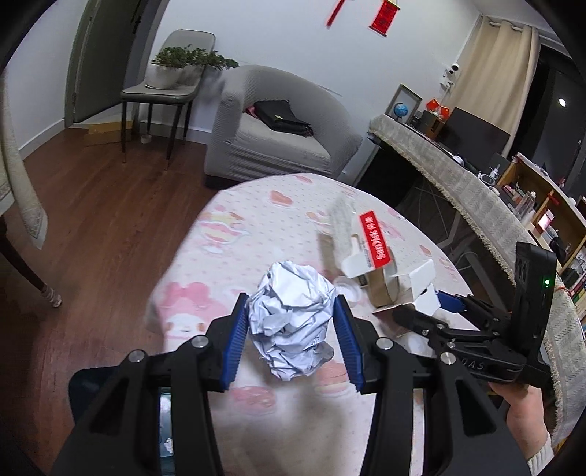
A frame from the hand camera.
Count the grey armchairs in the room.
There is one grey armchair.
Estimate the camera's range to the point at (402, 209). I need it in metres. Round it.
1.65 m
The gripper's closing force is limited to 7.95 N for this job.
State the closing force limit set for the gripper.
7.95 N
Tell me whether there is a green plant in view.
Yes, there is.
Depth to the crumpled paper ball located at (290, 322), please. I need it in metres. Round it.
0.10 m
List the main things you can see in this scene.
I can see a crumpled silver ball held in black gripper jaws, a table with a floral cover, an armchair, a chair with potted plants on it, a dark monitor, a curtain, a door and a wooden floor.
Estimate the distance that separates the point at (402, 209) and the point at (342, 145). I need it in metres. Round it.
0.94 m
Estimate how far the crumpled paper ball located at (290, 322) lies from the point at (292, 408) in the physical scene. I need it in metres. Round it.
0.08 m
